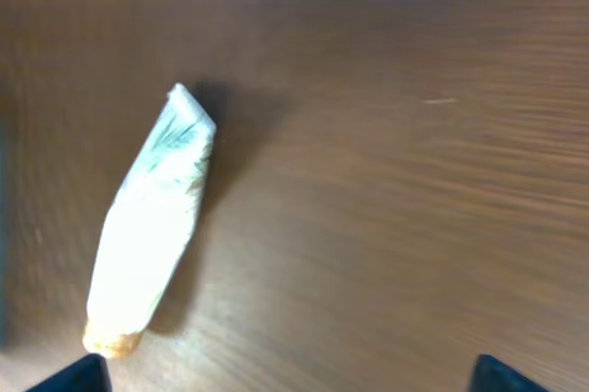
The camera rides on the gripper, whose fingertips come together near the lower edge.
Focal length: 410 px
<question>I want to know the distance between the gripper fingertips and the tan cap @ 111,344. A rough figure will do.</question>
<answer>Around 11 inches</answer>
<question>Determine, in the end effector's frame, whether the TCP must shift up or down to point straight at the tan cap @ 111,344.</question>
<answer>Down</answer>
